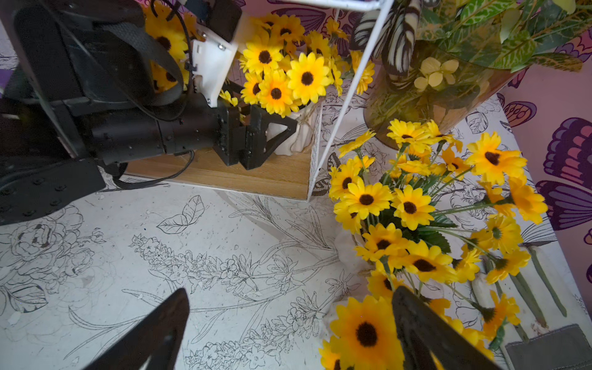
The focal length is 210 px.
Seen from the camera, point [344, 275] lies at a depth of 27.8 cm.
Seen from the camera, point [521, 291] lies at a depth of 27.8 cm.
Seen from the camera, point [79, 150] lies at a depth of 15.3 cm.
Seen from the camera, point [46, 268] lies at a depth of 25.4 cm.
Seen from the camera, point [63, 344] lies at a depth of 22.6 cm.
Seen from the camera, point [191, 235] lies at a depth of 28.4 cm.
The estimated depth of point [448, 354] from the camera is 6.4 cm.
